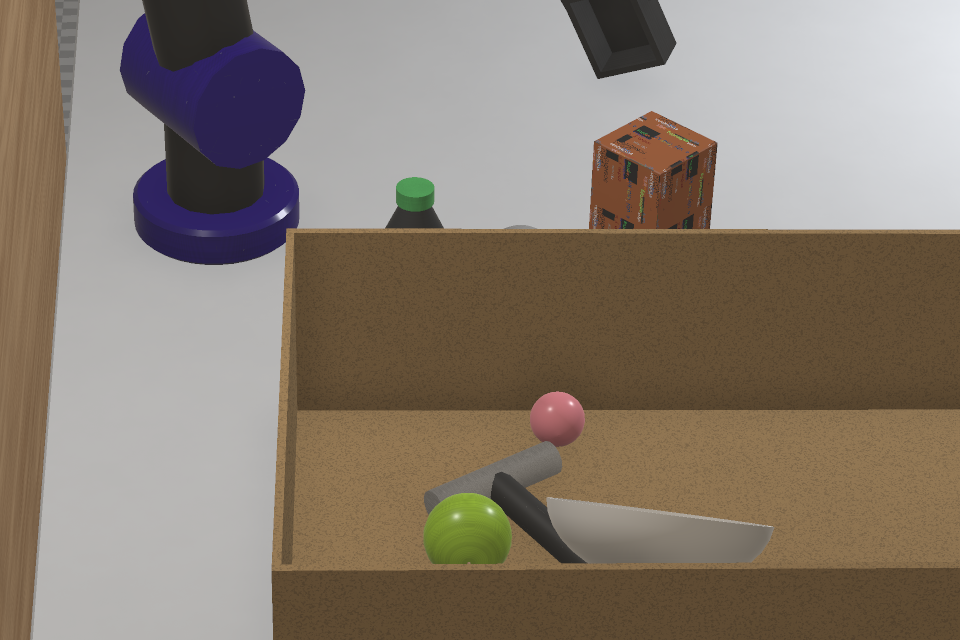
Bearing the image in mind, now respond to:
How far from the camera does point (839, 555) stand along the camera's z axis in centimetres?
193.6

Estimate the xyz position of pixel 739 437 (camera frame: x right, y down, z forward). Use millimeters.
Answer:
(204, 92, 2052)

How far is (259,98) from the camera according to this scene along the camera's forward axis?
2177 mm

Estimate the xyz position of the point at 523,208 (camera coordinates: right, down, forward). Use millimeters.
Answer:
(39, -99, 2328)

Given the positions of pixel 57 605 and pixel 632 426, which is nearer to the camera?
pixel 57 605

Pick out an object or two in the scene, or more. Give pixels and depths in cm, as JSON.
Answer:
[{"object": "ball", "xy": [557, 418], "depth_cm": 200.9}]

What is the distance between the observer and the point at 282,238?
225.7 cm

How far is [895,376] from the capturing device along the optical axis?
2069 millimetres

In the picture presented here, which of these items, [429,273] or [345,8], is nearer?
[429,273]

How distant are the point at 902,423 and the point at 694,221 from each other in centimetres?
23.0

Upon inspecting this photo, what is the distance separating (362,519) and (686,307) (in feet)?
0.99

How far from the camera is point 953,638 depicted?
170.1 centimetres

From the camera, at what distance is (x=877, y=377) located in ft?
6.79

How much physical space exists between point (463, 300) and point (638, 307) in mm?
136

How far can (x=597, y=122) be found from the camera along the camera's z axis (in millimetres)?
2456

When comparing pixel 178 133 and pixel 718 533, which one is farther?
pixel 178 133

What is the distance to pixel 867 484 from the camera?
200.7 cm

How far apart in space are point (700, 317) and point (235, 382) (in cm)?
37.8
